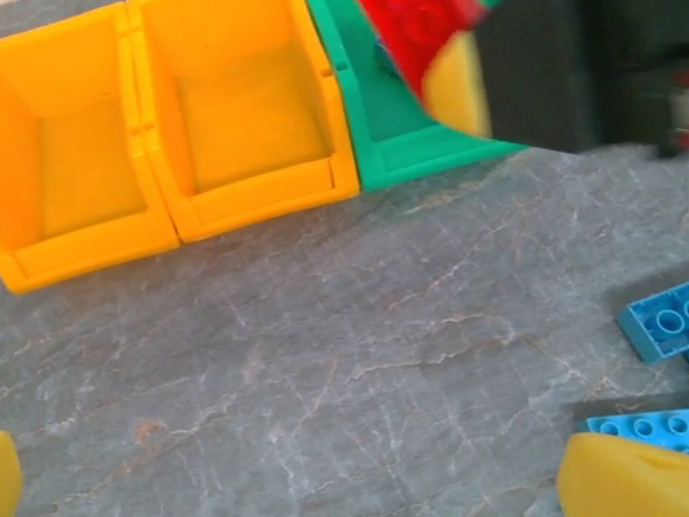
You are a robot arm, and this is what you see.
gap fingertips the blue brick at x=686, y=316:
29.2 cm.
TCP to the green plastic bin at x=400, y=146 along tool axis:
26.6 cm.
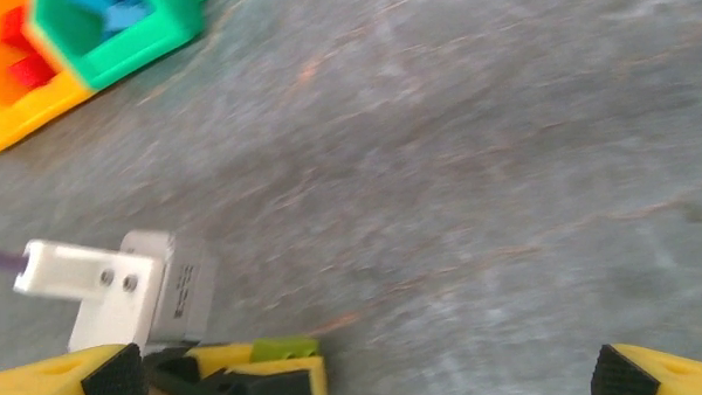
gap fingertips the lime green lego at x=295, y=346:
17.4 cm.
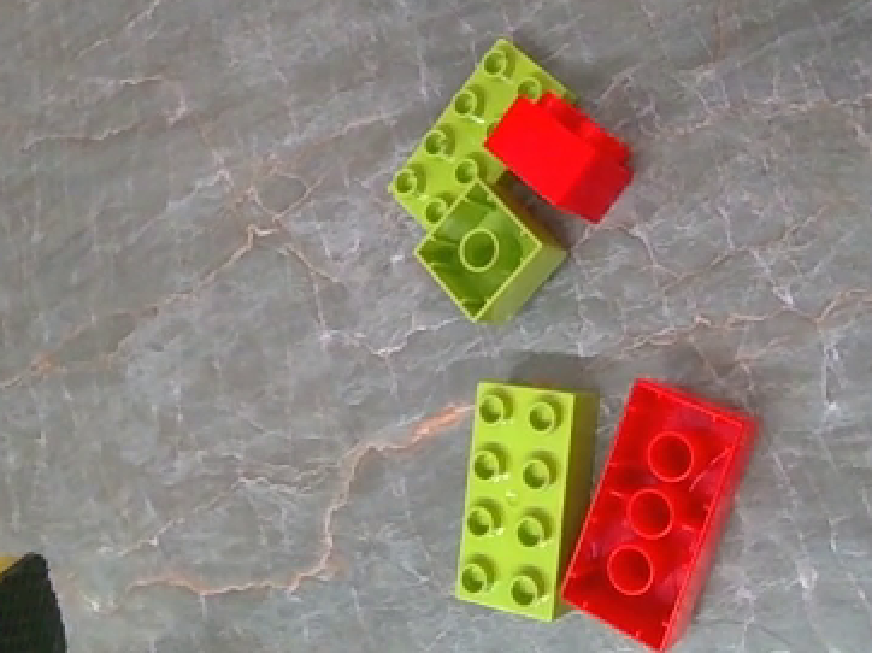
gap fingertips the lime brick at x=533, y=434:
17.7 cm.
